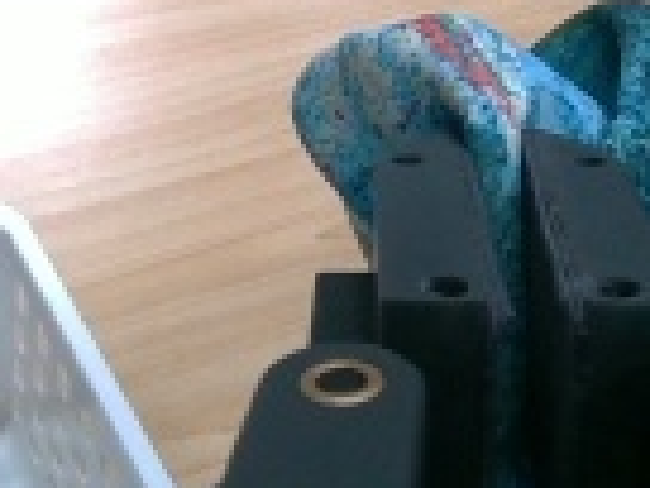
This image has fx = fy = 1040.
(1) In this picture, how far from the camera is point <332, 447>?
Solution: ~7 centimetres
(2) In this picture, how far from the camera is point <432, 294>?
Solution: ~8 centimetres
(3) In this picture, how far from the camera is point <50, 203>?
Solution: ~38 centimetres
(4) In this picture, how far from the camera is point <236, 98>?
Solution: ~44 centimetres
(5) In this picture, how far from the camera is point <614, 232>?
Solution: ~9 centimetres
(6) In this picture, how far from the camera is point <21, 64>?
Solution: ~43 centimetres
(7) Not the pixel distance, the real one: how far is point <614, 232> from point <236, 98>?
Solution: ~36 centimetres
